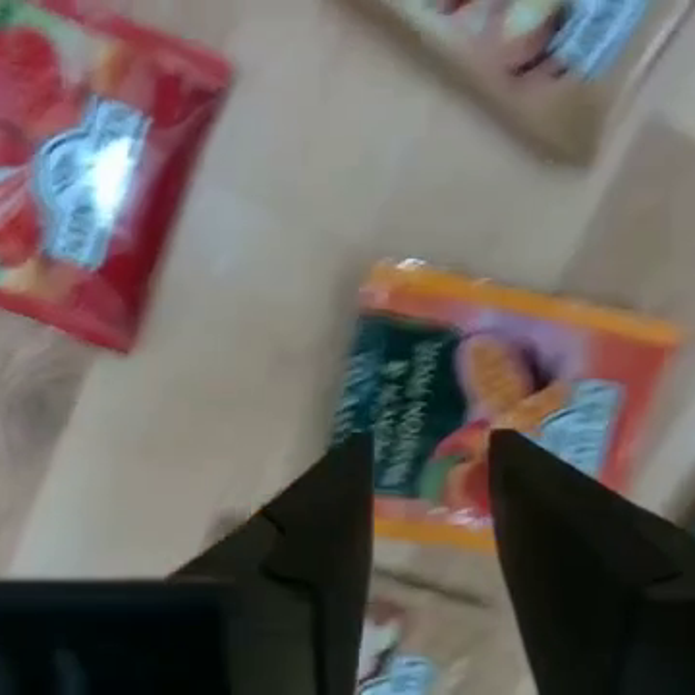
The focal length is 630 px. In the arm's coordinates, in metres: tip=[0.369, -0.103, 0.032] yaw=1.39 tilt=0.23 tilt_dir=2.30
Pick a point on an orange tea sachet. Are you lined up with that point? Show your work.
Orange tea sachet: pixel (508, 410)
Spot straight below the gripper: (399, 409)
Offset right in the image ≈ 0.027 m
Offset up in the image ≈ -0.001 m
Image right, in the arm's axes = (cos(yaw), sin(yaw)) = (cos(1.39), sin(1.39)) = (0.180, 0.984)
Image up, in the arm's axes = (-sin(yaw), cos(yaw)) = (-0.984, 0.180)
Move = offset right × image right + offset up × image up = 0.027 × (0.180, 0.984) + (-0.001) × (-0.984, 0.180) = (0.006, 0.026) m
New position = tip + move = (0.369, -0.103) + (0.006, 0.026) = (0.375, -0.077) m
Length of the move = √(0.006² + 0.026²) = 0.027 m
Lined up (within 0.02 m)? 0.027 ≥ 0.02, so no
